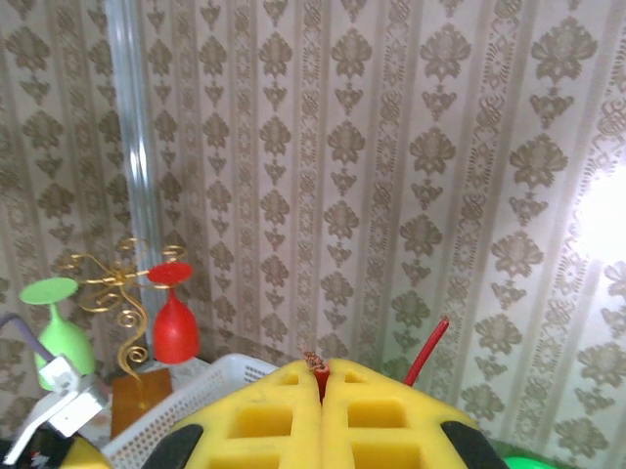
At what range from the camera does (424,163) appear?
57.9 centimetres

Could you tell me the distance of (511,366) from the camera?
60.0cm

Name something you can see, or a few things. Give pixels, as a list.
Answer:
- red cable [317,368]

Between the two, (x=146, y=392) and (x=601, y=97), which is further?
(x=146, y=392)

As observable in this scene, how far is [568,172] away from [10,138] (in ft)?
2.88

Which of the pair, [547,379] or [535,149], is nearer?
[535,149]

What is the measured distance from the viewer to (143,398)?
0.79 m

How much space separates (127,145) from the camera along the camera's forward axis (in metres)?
0.84

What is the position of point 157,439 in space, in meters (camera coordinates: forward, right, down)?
(0.658, -0.275, 0.357)

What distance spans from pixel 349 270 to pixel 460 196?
0.23 m

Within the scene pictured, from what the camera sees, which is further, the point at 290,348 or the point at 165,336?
the point at 290,348

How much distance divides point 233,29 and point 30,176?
1.497 ft

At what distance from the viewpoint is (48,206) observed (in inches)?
28.66

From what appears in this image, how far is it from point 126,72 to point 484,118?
0.70 m

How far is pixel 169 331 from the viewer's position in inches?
26.16

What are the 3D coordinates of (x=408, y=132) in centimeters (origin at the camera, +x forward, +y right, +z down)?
(57.8, 14.0, -15.4)

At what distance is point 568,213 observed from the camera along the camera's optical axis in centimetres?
50.5

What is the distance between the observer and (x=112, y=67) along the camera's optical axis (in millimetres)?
784
